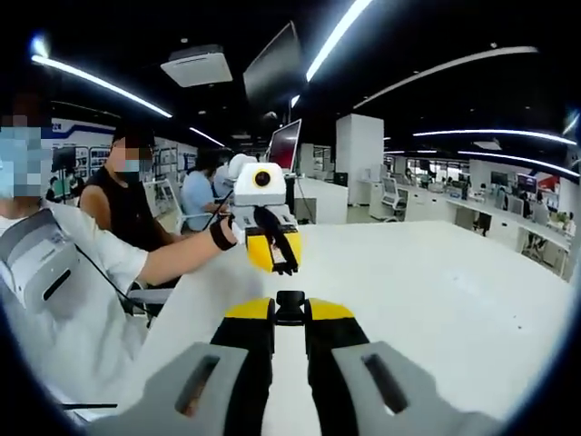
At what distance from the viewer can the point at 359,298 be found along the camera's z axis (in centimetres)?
29.9

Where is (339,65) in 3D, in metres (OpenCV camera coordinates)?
(0.835, -2.523, 2.349)

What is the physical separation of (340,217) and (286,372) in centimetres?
220.0

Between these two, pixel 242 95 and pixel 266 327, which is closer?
pixel 266 327

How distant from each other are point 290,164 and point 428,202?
8.239ft

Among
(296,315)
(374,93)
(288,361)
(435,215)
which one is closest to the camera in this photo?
(296,315)

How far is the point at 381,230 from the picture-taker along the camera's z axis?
669mm

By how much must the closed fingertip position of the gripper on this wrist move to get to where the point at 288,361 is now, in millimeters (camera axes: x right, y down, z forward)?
(-13, 114, 54)

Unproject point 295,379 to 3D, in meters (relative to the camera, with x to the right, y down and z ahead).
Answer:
(0.007, 0.177, 0.156)

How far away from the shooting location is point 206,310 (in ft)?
0.843

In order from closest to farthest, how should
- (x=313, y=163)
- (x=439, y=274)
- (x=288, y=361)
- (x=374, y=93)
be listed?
(x=288, y=361), (x=439, y=274), (x=374, y=93), (x=313, y=163)

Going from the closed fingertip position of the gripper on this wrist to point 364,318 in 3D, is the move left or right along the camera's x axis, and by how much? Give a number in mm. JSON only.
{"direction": "right", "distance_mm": 104}

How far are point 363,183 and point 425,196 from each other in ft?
7.268

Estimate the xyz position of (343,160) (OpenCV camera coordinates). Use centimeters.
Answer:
(143.0, -153.8, 477.9)

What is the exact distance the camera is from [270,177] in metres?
0.274

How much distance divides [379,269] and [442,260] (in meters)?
0.222

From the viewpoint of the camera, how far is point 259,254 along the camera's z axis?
205 mm

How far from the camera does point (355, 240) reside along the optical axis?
573 millimetres

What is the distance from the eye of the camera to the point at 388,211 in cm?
329.9

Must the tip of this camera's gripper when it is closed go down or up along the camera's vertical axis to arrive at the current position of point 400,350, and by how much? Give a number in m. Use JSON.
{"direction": "down", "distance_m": 0.117}

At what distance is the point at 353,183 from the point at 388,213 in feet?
4.950

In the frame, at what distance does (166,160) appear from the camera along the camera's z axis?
16.050 ft

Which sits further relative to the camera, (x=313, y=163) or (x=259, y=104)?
(x=313, y=163)

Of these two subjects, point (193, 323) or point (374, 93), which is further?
point (374, 93)

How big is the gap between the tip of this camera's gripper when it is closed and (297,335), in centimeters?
14.1

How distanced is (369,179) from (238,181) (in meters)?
4.489

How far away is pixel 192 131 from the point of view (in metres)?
5.049
